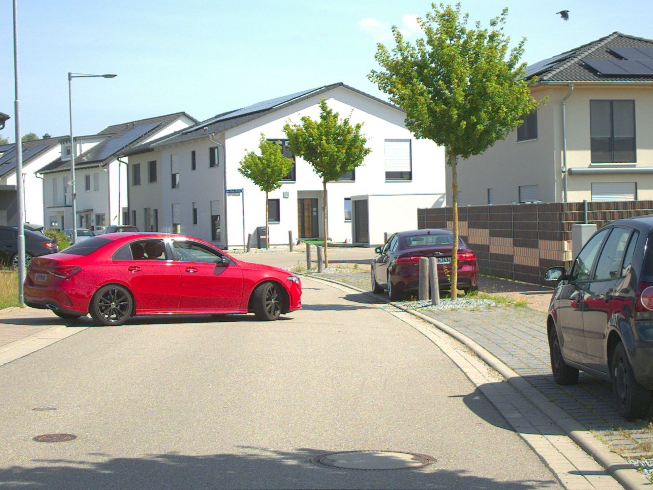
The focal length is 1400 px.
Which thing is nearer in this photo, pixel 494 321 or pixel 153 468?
pixel 153 468

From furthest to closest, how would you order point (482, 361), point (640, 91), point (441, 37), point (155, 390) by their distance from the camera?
point (640, 91) → point (441, 37) → point (482, 361) → point (155, 390)

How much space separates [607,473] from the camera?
332 inches

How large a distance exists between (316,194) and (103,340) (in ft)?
184

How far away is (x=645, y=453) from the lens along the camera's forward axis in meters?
8.69

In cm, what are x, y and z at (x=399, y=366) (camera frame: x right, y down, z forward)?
(78, 129, 1501)

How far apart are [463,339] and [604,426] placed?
8825mm

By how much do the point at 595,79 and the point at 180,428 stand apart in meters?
37.1

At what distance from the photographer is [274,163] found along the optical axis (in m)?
63.6

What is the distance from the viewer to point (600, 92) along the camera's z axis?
151 ft

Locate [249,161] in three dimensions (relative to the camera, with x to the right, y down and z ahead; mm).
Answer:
(-3921, -4274, 71703)

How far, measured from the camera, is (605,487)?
313 inches

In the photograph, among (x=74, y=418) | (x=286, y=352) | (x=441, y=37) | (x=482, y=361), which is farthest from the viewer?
(x=441, y=37)

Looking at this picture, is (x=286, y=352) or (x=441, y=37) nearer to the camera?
(x=286, y=352)

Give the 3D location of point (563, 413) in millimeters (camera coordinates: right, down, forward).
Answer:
(1828, 1292, 10813)

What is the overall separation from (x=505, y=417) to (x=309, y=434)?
5.99ft

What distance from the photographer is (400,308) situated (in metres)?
26.5

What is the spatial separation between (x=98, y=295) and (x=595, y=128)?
2842 cm

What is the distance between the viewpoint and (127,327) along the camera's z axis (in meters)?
20.8

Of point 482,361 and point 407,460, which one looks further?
point 482,361

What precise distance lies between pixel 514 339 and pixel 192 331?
476 cm

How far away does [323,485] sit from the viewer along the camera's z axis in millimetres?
7993

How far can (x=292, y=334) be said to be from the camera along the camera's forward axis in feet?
63.5
